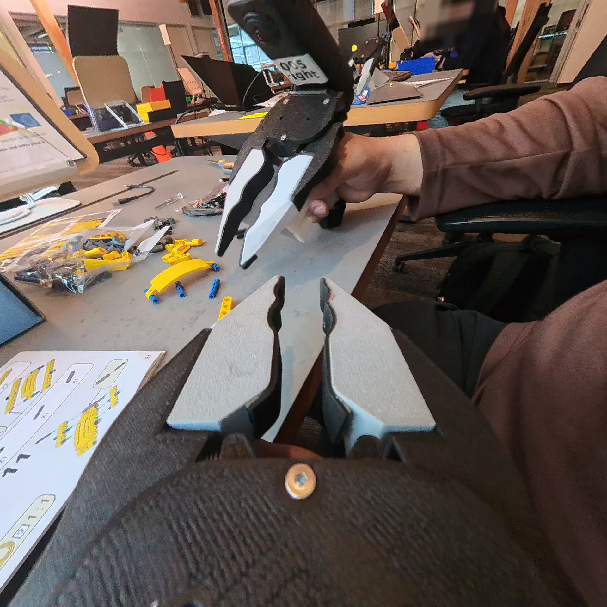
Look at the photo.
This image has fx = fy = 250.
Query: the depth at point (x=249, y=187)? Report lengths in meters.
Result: Approx. 0.226 m.
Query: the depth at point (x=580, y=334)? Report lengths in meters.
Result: Approx. 0.146 m.
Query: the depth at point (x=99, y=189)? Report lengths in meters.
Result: Approx. 0.612 m.
